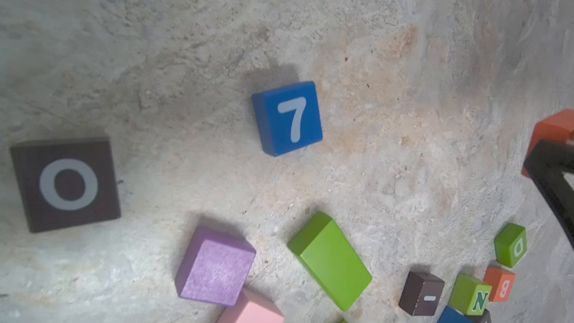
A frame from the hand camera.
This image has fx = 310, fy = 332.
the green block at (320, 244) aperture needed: 2.8 cm
